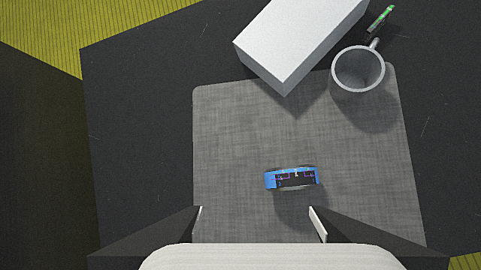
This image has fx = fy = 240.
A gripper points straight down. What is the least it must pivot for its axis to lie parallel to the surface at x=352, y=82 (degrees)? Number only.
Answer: 90
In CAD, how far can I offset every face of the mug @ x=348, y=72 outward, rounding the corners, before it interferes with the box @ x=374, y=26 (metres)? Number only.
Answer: 0.015
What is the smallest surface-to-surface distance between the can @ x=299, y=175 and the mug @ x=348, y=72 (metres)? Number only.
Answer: 0.121
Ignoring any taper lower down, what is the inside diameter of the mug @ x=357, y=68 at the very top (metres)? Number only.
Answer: 0.066
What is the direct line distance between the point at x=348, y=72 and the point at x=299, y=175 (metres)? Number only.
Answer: 0.223
